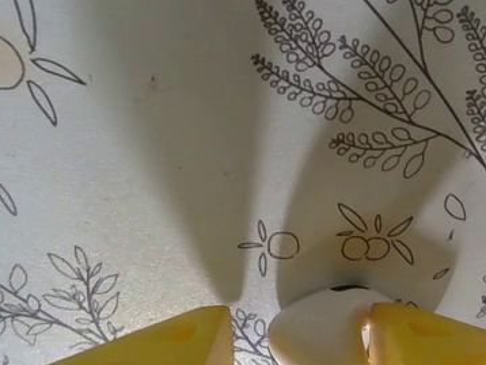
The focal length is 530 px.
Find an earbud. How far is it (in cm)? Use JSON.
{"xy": [318, 352], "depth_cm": 8.6}
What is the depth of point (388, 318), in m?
0.082
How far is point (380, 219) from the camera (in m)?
0.091
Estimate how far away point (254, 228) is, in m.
0.088
